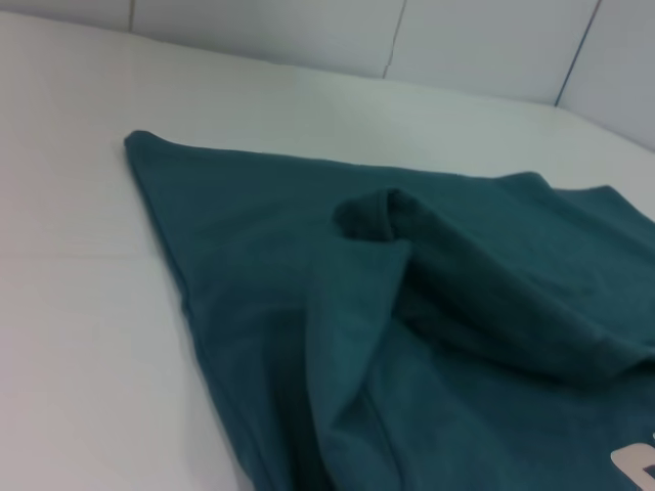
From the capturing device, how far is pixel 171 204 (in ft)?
1.40

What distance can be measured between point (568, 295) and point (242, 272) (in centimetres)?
24.2

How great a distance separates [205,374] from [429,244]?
0.478ft

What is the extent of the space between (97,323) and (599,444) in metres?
0.25

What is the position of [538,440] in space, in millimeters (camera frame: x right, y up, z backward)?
(105, -92, -302)

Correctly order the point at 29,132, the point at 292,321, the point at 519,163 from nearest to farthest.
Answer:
the point at 292,321
the point at 29,132
the point at 519,163

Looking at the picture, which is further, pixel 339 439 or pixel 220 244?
pixel 220 244

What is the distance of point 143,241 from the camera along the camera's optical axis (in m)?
0.38

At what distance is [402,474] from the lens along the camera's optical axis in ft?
0.85

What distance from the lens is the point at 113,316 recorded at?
0.31 m

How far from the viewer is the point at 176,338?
0.30m

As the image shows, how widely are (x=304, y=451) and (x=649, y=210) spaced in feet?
2.01

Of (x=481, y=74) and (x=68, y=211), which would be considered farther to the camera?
(x=481, y=74)

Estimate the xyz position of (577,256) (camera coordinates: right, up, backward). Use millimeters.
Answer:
(212, -5, -520)

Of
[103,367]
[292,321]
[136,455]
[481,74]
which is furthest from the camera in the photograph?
[481,74]

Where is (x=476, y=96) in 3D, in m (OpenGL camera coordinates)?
(0.271, 0.267, -1.092)

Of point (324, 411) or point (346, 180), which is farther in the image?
point (346, 180)

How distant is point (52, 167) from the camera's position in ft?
1.44

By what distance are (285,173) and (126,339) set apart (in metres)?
0.27

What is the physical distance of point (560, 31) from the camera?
1.12m

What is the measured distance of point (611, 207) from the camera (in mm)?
665

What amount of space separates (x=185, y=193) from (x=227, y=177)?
0.06m

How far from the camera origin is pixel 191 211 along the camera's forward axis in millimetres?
426
